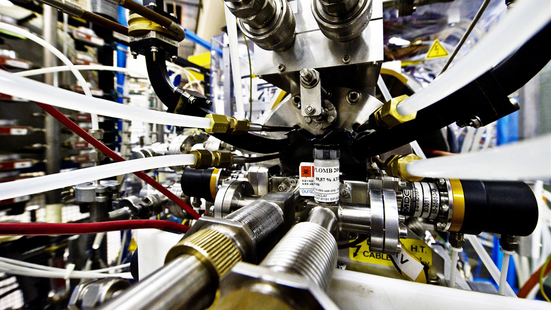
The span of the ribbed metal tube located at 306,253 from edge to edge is 0.038 metres.
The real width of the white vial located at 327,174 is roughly 0.024 metres.
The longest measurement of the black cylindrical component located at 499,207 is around 0.073 metres.
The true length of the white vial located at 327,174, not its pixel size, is 0.055 metres.
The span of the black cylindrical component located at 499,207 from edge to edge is 0.046 metres.
